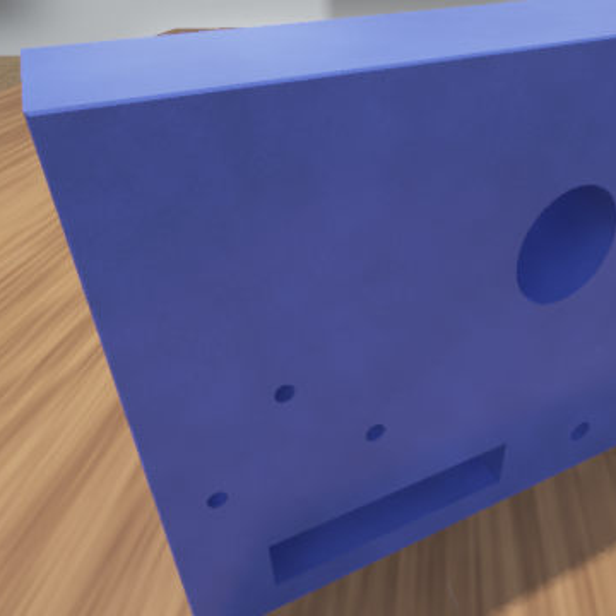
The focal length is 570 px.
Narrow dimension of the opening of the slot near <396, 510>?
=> roughly 0.016 m
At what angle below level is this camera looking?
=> roughly 33°
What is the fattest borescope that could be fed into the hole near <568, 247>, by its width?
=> roughly 0.030 m
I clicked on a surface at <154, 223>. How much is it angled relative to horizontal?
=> roughly 90°
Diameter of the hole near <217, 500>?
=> roughly 0.004 m
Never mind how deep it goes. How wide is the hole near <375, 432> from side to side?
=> roughly 0.005 m
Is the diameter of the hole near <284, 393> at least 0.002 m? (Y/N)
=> Y
